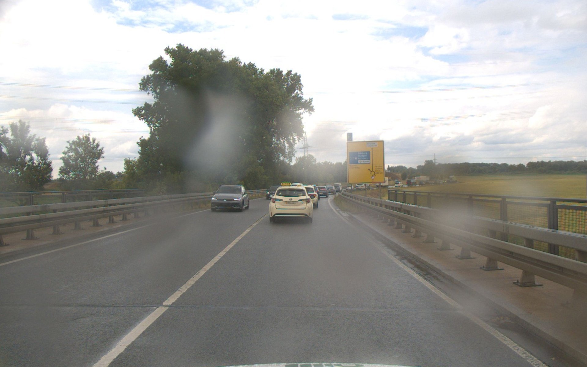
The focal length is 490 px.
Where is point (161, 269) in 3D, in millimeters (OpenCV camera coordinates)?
(-2499, 1550, 8998)

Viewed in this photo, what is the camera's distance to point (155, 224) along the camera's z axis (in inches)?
724

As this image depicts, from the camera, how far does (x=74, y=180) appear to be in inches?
2268

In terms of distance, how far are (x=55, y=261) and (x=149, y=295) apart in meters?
3.85

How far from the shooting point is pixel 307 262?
396 inches

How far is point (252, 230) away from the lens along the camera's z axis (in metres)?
16.9

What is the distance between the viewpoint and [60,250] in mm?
11400

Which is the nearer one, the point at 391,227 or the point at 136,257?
the point at 136,257

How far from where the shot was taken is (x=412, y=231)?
50.3 ft

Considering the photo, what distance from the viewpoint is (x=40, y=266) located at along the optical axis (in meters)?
9.19

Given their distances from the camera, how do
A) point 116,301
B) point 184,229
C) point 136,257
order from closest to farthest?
1. point 116,301
2. point 136,257
3. point 184,229

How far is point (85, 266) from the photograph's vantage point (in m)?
9.21

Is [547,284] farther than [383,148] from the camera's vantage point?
No

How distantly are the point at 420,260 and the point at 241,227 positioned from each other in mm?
8873

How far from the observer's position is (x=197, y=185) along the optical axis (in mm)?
44144

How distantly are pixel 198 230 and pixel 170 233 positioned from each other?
120cm

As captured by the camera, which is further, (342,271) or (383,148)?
(383,148)

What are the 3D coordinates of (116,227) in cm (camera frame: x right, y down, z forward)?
(-608, 150, 1656)

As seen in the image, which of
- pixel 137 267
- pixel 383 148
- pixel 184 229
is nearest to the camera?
pixel 137 267

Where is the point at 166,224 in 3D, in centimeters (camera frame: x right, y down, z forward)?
(-499, 159, 1864)

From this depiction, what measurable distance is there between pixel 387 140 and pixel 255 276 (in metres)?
47.4

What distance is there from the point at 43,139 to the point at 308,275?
47429 millimetres

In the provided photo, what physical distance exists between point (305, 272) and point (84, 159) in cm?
5529
